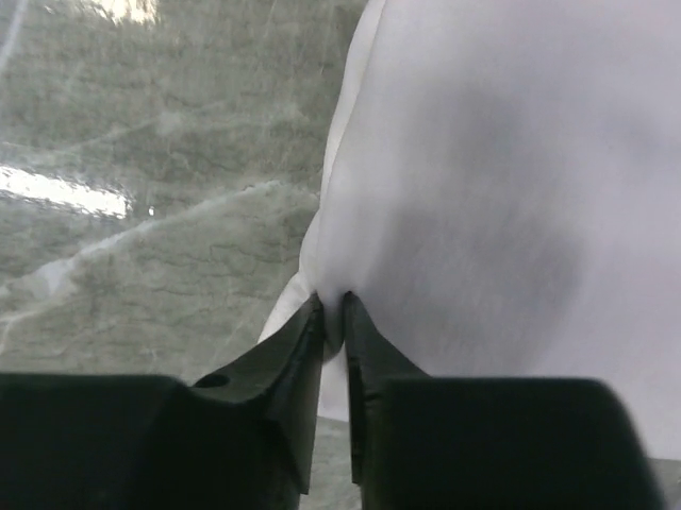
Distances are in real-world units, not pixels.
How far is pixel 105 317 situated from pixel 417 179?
0.388ft

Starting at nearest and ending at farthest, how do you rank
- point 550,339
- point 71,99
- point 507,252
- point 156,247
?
point 71,99 → point 156,247 → point 507,252 → point 550,339

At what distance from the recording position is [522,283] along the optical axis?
165 millimetres

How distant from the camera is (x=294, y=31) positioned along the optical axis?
11.7 centimetres

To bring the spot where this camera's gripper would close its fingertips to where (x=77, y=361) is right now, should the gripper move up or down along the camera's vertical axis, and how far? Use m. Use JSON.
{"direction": "down", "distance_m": 0.021}

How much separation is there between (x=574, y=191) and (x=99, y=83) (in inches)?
6.16

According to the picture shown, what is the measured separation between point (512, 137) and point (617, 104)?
1.42 inches

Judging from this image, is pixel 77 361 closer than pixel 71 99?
No

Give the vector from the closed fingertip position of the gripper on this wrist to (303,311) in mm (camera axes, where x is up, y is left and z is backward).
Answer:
(1, 8, 25)

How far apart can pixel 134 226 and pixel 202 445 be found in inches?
4.47

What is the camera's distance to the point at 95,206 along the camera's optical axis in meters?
0.13

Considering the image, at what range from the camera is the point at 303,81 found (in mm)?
123

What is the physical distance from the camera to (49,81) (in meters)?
0.11

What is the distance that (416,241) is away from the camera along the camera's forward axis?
15.0cm

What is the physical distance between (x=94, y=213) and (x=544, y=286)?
0.539ft

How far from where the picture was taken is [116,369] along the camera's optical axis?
15.6 centimetres

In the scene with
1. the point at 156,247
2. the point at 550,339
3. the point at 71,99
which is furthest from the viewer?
the point at 550,339

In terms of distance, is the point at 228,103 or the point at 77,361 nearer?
the point at 228,103

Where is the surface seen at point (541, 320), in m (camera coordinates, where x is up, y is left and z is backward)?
(-0.028, -0.080, -0.174)

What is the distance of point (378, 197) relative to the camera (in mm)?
141

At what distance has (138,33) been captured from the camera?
4.37 inches

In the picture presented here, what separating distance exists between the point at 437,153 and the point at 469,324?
0.237 ft

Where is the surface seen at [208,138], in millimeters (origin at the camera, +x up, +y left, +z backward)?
(34, 42, -126)

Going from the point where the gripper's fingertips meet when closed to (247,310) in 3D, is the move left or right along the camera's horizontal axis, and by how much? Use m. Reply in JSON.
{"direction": "left", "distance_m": 0.032}

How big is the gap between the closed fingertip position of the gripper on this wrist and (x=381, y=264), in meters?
0.02

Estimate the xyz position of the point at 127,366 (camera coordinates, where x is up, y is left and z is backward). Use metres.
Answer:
(-0.043, 0.083, -0.156)
